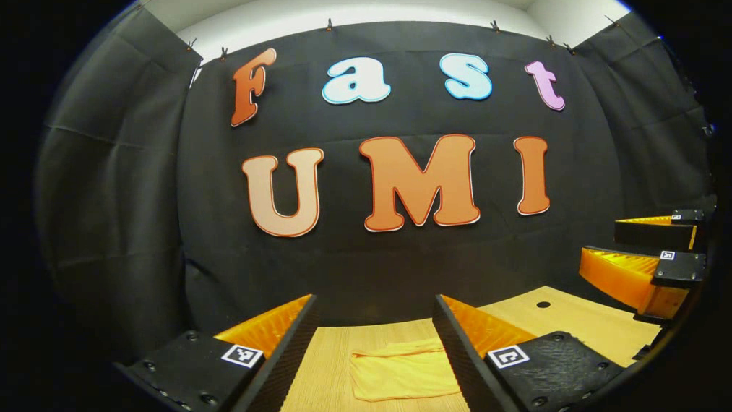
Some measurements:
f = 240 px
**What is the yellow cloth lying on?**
The yellow cloth is lying on the wooden table.

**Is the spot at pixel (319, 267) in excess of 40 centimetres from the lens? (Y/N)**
Y

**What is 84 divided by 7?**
12

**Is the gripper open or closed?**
It is open.

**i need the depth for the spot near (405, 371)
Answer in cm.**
about 50 centimetres

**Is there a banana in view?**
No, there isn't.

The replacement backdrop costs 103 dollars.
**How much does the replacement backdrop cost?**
The replacement backdrop costs 103 dollars.

